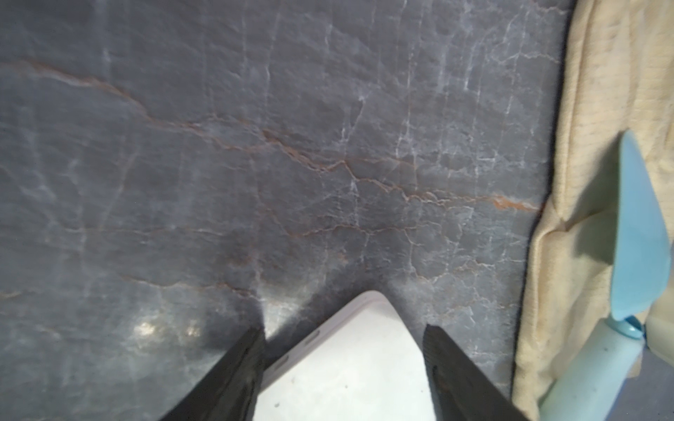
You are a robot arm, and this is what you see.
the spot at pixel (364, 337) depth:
9.9 centimeters
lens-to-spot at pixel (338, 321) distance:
9.8 centimeters
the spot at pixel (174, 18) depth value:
6.9 centimeters
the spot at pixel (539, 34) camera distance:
10.6 centimeters
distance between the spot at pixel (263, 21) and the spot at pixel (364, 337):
11.5 centimeters
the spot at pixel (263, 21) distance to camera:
7.5 centimeters
